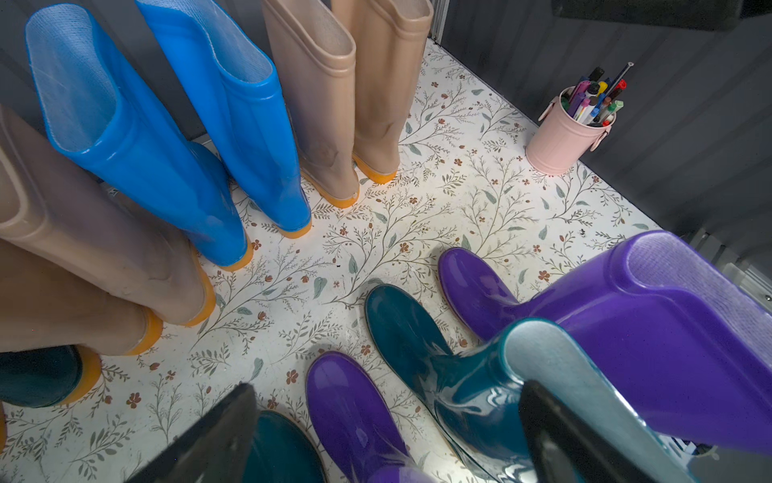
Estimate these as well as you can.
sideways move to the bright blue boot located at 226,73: Left by 12 cm.
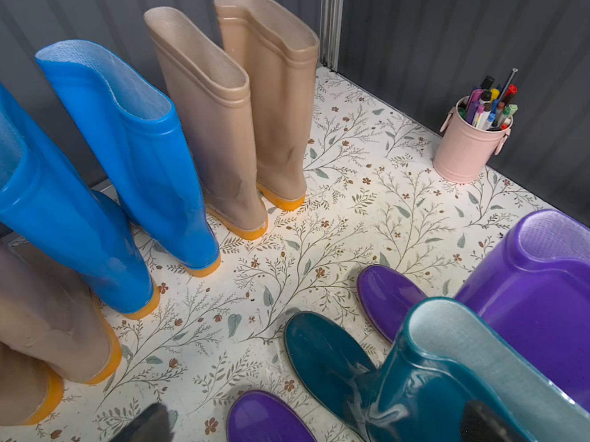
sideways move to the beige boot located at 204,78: Left by 10 cm.
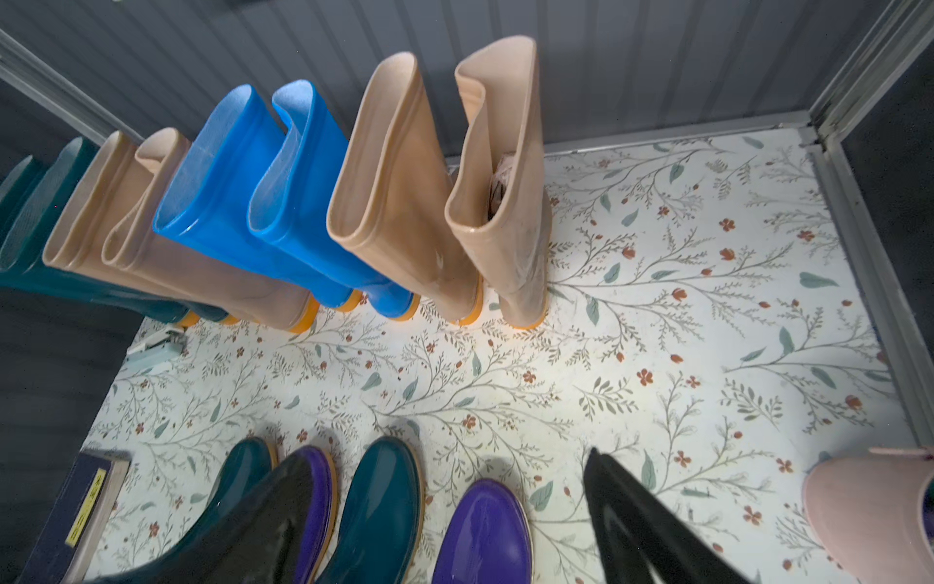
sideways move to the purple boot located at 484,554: Right by 3 cm.
